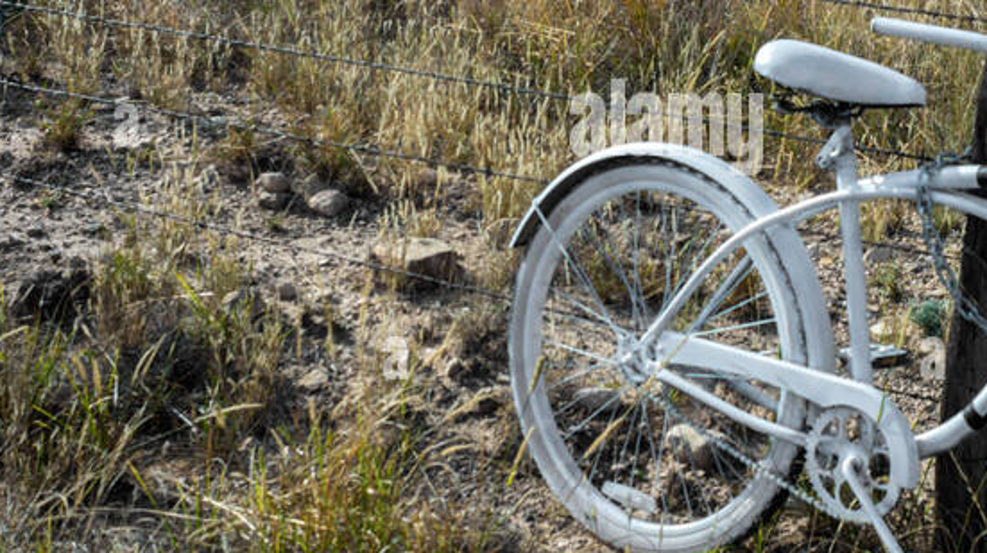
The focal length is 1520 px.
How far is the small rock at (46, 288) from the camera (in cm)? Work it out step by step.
Edge pixels: (13, 295), (90, 295)
Actual size: about 20.6 cm
Apparent size = 90 - 13 = 77 px
Distance from the camera = focal length * actual size / apparent size = 1520 * 20.6 / 77 = 406.6 cm
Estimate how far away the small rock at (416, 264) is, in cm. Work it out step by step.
Edge pixels: (373, 265), (459, 254)
Actual size: about 24.6 cm
Apparent size = sqrt((459 - 373)^2 + (265 - 254)^2) = 87 px
Distance from the camera = focal length * actual size / apparent size = 1520 * 24.6 / 87 = 429.8 cm
